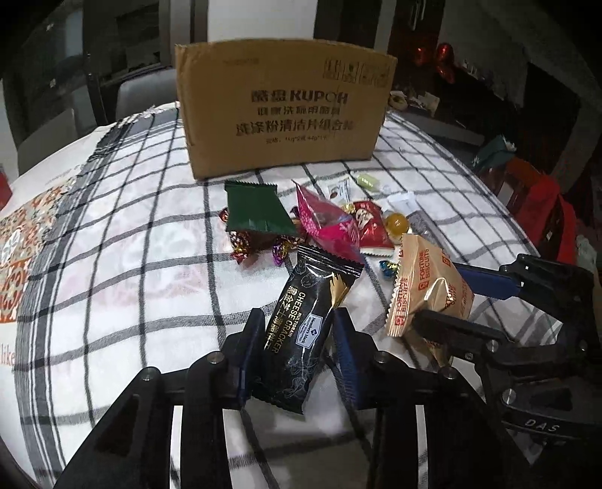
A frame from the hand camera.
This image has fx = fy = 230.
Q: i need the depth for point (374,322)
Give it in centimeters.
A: 15.3 cm.
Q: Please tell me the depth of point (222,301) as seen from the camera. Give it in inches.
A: 6.0 in.
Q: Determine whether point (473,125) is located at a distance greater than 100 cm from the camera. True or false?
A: True.
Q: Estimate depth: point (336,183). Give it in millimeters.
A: 247 mm.
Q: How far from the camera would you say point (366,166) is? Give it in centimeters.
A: 28.1 cm.
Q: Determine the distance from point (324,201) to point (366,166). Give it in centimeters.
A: 14.3 cm.
